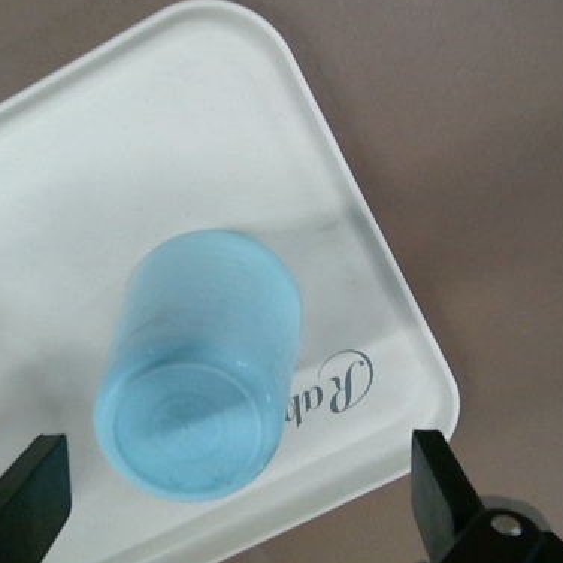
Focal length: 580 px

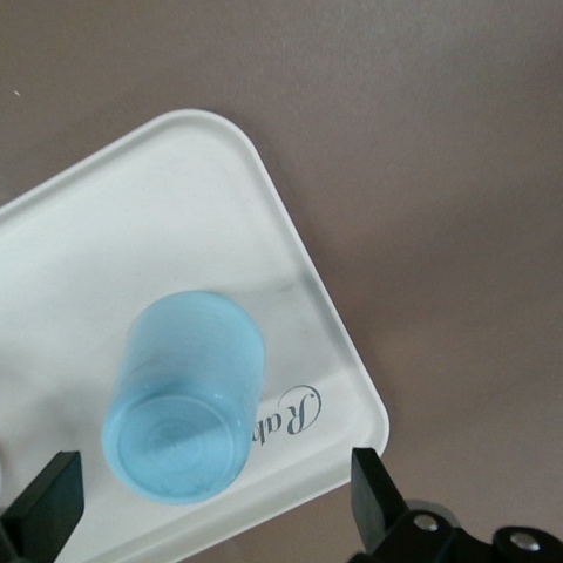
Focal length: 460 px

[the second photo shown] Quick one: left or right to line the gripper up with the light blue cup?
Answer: left
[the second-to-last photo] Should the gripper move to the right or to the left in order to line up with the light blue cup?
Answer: left
